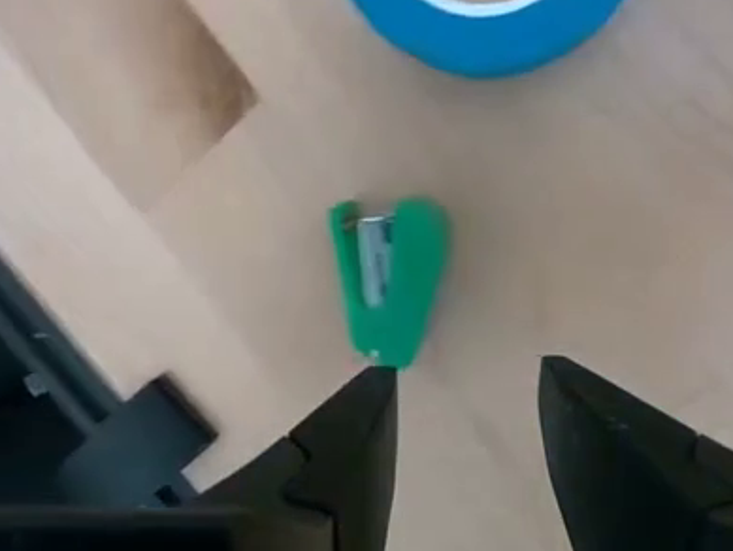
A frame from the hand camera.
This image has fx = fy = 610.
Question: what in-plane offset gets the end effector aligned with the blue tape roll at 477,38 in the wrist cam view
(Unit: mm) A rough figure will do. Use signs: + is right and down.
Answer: [+2, -57]

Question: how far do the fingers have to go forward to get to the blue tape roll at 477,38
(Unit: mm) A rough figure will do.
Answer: 25

